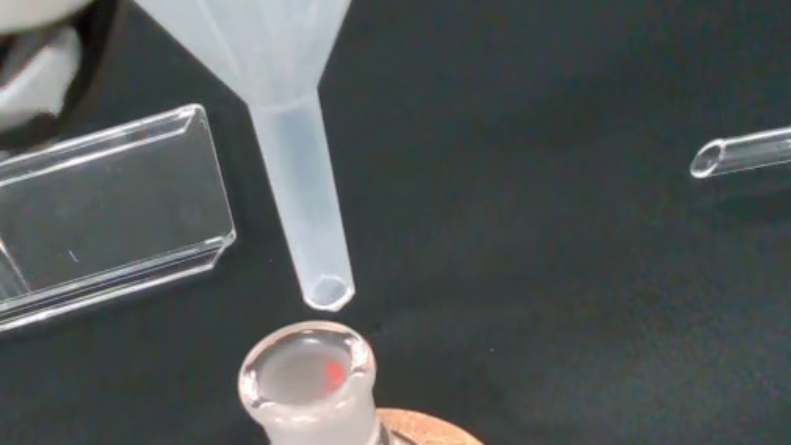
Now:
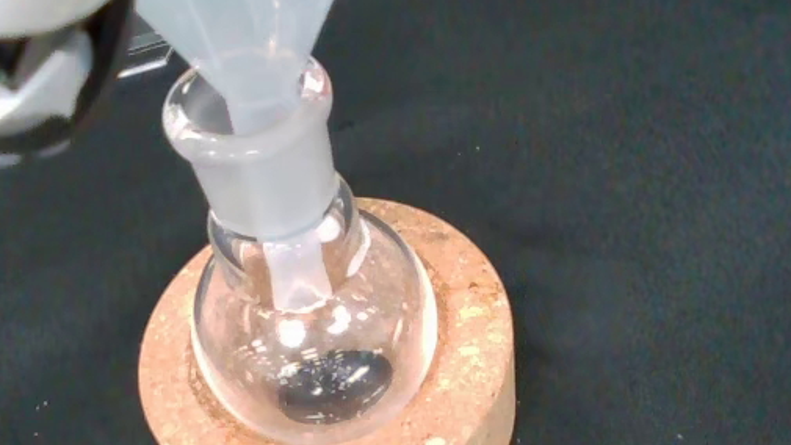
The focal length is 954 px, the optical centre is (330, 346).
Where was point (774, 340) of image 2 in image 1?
out of view
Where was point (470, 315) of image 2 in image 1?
out of view
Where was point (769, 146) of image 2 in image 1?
[749, 352]
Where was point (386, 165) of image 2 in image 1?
[411, 365]
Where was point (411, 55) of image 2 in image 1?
[430, 263]
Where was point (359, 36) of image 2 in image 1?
[384, 245]
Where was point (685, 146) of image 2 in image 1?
[674, 351]
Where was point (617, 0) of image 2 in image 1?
[610, 215]
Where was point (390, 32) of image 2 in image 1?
[411, 241]
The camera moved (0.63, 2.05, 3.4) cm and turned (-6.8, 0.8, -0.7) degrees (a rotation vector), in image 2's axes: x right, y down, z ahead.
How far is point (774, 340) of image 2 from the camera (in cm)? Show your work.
In image 1: out of view, so can't triangulate
Estimated depth ~ 21.1 cm
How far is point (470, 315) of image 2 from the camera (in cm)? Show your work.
In image 1: out of view, so can't triangulate
Estimated depth ~ 19.2 cm
